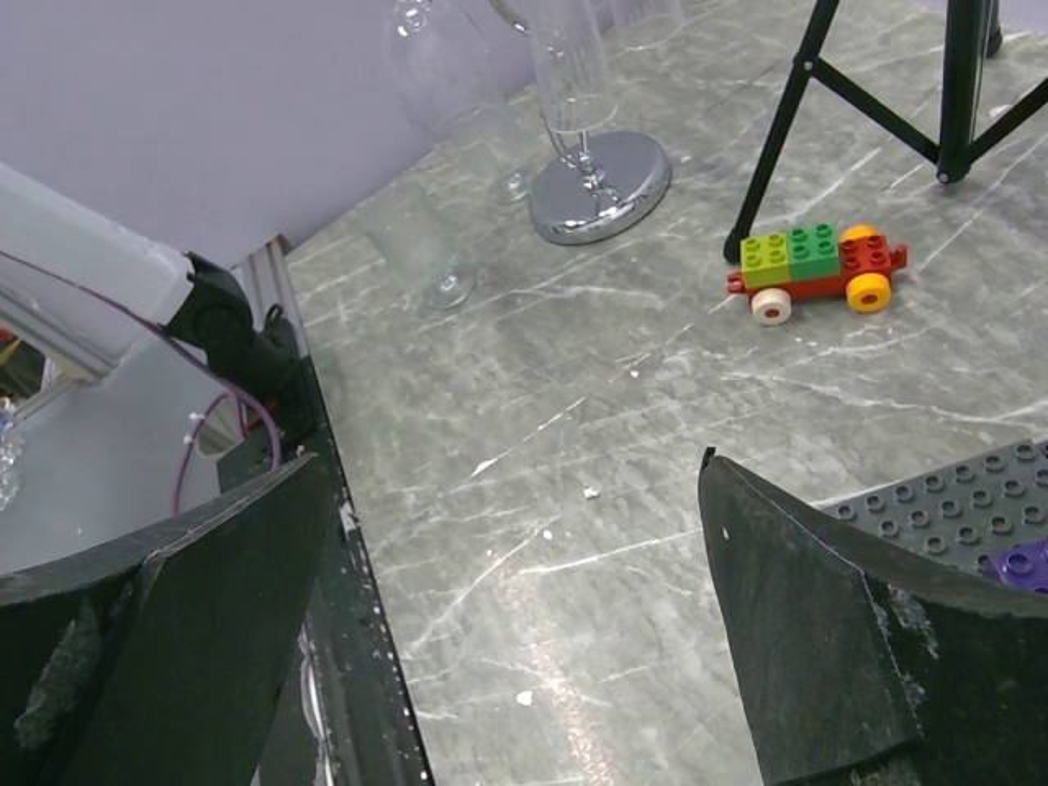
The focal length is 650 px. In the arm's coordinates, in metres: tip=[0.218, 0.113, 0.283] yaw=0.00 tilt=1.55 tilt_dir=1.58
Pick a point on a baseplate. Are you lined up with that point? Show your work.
Baseplate: at (958, 514)
Where the gripper would land, going straight down: (724, 716)
Offset right in the image ≈ 0.140 m
Offset up in the image ≈ 0.083 m
Image right, in the arm's axes = (cos(yaw), sin(yaw)) = (cos(0.00), sin(0.00)) = (1.000, 0.000)
Image up, in the arm's axes = (-sin(yaw), cos(yaw)) = (0.000, 1.000)
Move = offset right × image right + offset up × image up = 0.140 × (1.000, 0.000) + 0.083 × (0.000, 1.000) = (0.140, 0.083) m
Goal = tip + move = (0.218, 0.113) + (0.140, 0.083) = (0.358, 0.196) m
Distance to move = √(0.140² + 0.083²) = 0.163 m
Lined up (within 0.02 m)? 0.163 ≥ 0.02, so no
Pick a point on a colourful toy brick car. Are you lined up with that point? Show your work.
Colourful toy brick car: at (806, 262)
Where the gripper would land, going straight down: (724, 716)
Offset right in the image ≈ 0.109 m
Offset up in the image ≈ 0.266 m
Image right, in the arm's axes = (cos(yaw), sin(yaw)) = (cos(0.00), sin(0.00)) = (1.000, 0.000)
Image up, in the arm's axes = (-sin(yaw), cos(yaw)) = (0.000, 1.000)
Move = offset right × image right + offset up × image up = 0.109 × (1.000, 0.000) + 0.266 × (0.000, 1.000) = (0.109, 0.266) m
Goal = tip + move = (0.218, 0.113) + (0.109, 0.266) = (0.327, 0.379) m
Distance to move = √(0.109² + 0.266²) = 0.287 m
Lined up (within 0.02 m)? 0.287 ≥ 0.02, so no
